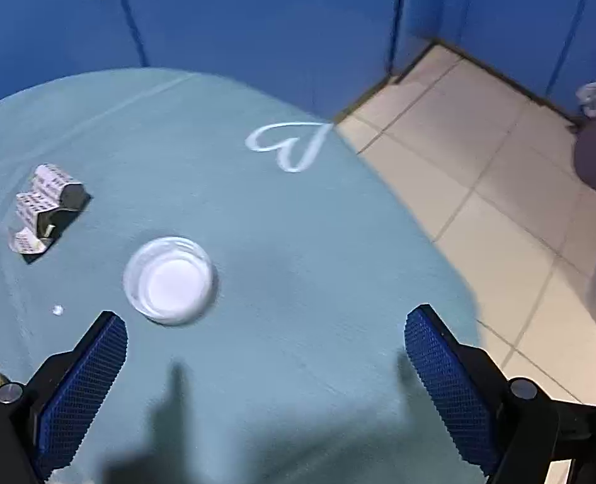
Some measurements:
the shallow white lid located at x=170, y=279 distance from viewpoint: 167 millimetres.
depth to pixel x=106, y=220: 196 millimetres.
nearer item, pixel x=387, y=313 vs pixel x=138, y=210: Pixel x=387, y=313.
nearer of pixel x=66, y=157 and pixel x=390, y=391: Pixel x=390, y=391.
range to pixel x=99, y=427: 140 millimetres.
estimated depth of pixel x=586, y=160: 926 millimetres.
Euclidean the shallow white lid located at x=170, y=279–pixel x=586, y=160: 1237 millimetres.
